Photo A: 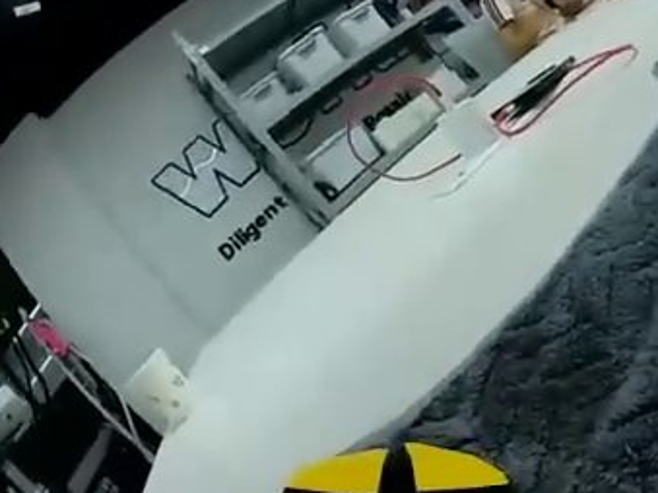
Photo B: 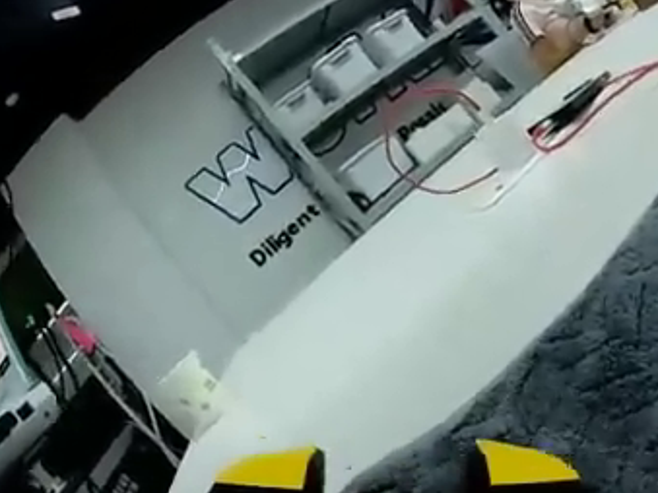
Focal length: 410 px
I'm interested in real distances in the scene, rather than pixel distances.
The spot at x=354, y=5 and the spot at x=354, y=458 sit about 2.5 m from each other.
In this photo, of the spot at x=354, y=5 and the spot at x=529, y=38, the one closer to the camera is the spot at x=529, y=38.
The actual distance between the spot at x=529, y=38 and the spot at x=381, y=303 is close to 1.3 m.
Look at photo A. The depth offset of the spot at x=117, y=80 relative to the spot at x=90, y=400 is 0.4 m.
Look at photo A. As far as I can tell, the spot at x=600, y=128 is 0.2 m from the camera.
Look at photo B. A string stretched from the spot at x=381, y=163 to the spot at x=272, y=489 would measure 2.2 m.
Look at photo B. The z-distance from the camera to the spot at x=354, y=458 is 0.2 m.
